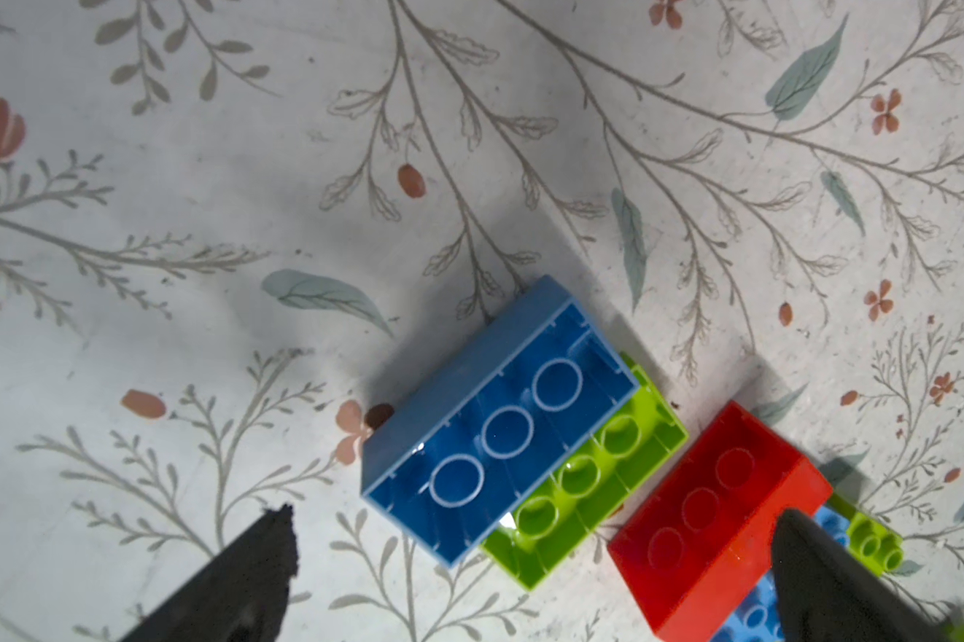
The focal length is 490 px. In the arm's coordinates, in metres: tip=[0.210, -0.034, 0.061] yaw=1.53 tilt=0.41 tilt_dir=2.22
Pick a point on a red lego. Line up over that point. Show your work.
Red lego: pixel (692, 549)
Spot straight below the gripper: (496, 459)
Gap right in the picture ≈ 0.059 m
Gap up in the picture ≈ -0.040 m
Picture right, in the arm's axes = (cos(yaw), sin(yaw)) = (cos(1.53), sin(1.53)) = (0.041, 0.999)
Picture up, in the arm's axes = (-sin(yaw), cos(yaw)) = (-0.999, 0.041)
Move = gap right × picture right + gap up × picture up = 0.059 × (0.041, 0.999) + (-0.040) × (-0.999, 0.041) = (0.042, 0.057) m
Target = tip + move = (0.210, -0.034) + (0.042, 0.057) = (0.252, 0.023) m
Distance to move = √(0.042² + 0.057²) = 0.071 m
Lined up before the move (within 0.02 m)? 0.071 ≥ 0.02, so no
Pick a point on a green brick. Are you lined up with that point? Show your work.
Green brick: pixel (628, 449)
Spot straight below the gripper: (496, 459)
Gap right in the picture ≈ 0.042 m
Gap up in the picture ≈ -0.012 m, ignoring height (the point only appears above the landing spot because of the viewpoint)
Picture right, in the arm's axes = (cos(yaw), sin(yaw)) = (cos(1.53), sin(1.53)) = (0.041, 0.999)
Picture up, in the arm's axes = (-sin(yaw), cos(yaw)) = (-0.999, 0.041)
Move = gap right × picture right + gap up × picture up = 0.042 × (0.041, 0.999) + (-0.012) × (-0.999, 0.041) = (0.014, 0.041) m
Target = tip + move = (0.210, -0.034) + (0.014, 0.041) = (0.224, 0.007) m
Distance to move = √(0.014² + 0.041²) = 0.043 m
Lined up (within 0.02 m)? 0.043 ≥ 0.02, so no
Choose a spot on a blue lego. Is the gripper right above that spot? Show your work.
Blue lego: pixel (531, 388)
Spot straight below the gripper: (496, 459)
Gap right in the picture ≈ 0.008 m
Gap up in the picture ≈ 0.015 m
Picture right, in the arm's axes = (cos(yaw), sin(yaw)) = (cos(1.53), sin(1.53)) = (0.041, 0.999)
Picture up, in the arm's axes = (-sin(yaw), cos(yaw)) = (-0.999, 0.041)
Move = gap right × picture right + gap up × picture up = 0.008 × (0.041, 0.999) + 0.015 × (-0.999, 0.041) = (-0.015, 0.009) m
Target = tip + move = (0.210, -0.034) + (-0.015, 0.009) = (0.195, -0.025) m
Distance to move = √((-0.015)² + 0.009²) = 0.017 m
Lined up (within 0.02 m)? 0.017 < 0.02, so yes
